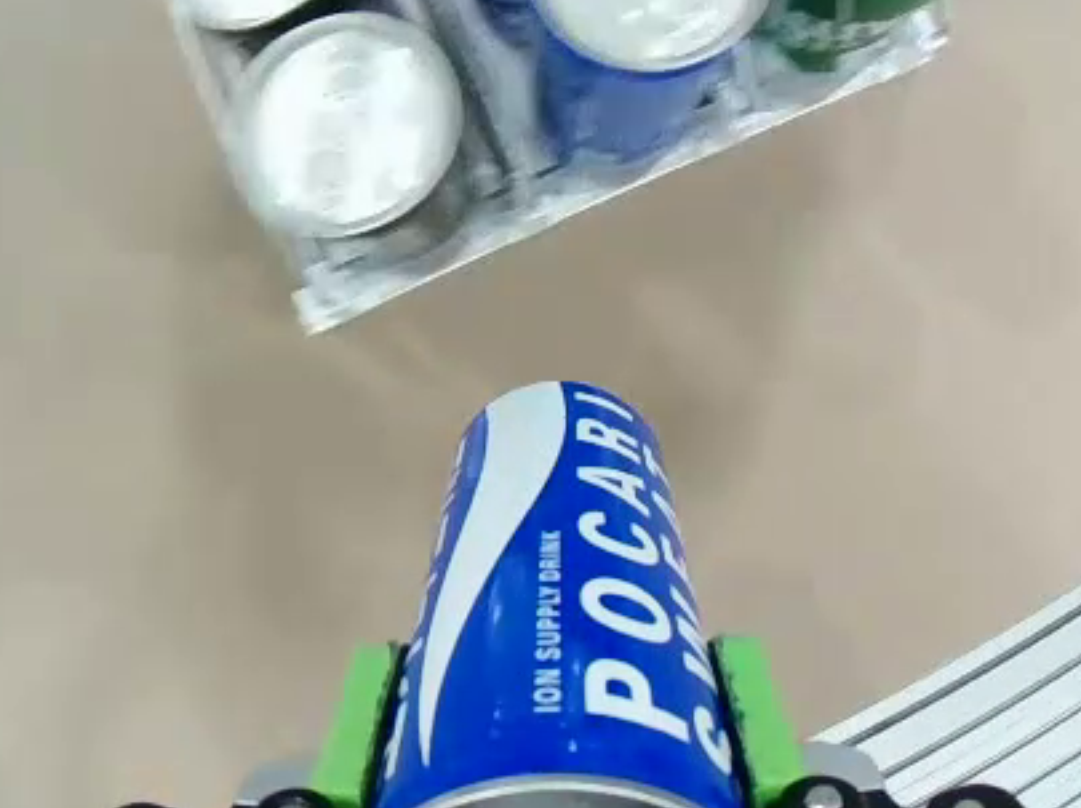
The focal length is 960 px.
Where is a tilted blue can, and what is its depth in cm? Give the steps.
Pixel: (559, 622)
Edges: (395, 686), (721, 699)
Span in pixels = √((721 − 395)² + (699 − 686)²) = 326 px
Real span ≈ 4.5 cm
Distance from the camera = focal length × real span / span in pixels = 960 × 4.5 / 326 = 13.3 cm
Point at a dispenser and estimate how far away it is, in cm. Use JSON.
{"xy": [345, 286], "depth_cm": 32.2}
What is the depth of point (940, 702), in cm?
49.2
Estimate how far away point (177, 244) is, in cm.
33.7
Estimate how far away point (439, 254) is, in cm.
33.1
